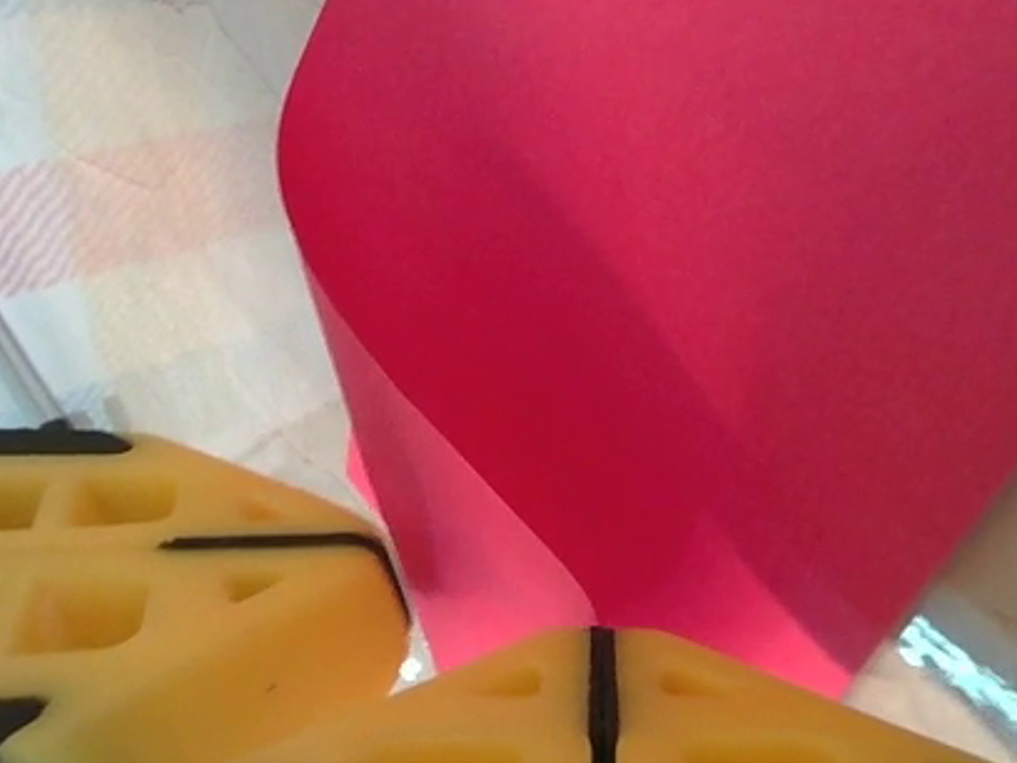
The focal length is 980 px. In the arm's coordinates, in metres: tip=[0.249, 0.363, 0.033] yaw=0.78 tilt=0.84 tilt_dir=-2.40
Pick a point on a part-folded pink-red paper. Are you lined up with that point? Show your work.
Part-folded pink-red paper: pixel (781, 76)
Where the gripper would land, going straight down: (745, 582)
Error right in the picture ≈ 0.000 m
Error up in the picture ≈ 0.054 m
Picture right, in the arm's axes = (cos(yaw), sin(yaw)) = (cos(0.78), sin(0.78)) = (0.711, 0.703)
Picture up, in the arm's axes = (-sin(yaw), cos(yaw)) = (-0.703, 0.711)
Move = error right × picture right + error up × picture up = 0.000 × (0.711, 0.703) + 0.054 × (-0.703, 0.711) = (-0.038, 0.038) m
Goal = tip + move = (0.249, 0.363) + (-0.038, 0.038) = (0.211, 0.401) m
Length of the move = √((-0.038)² + 0.038²) = 0.054 m
Lined up (within 0.02 m)? 0.054 ≥ 0.02, so no
